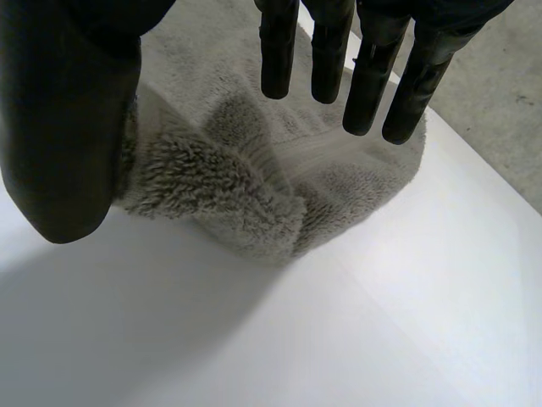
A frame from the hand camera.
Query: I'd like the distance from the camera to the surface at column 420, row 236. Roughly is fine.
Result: 29 centimeters
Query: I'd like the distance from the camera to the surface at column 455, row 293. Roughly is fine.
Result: 26 centimeters
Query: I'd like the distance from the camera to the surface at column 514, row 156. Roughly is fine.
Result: 59 centimeters
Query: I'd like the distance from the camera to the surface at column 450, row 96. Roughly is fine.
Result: 61 centimeters
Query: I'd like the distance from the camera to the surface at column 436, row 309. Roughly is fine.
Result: 24 centimeters
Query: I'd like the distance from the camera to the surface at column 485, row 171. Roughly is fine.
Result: 56 centimeters
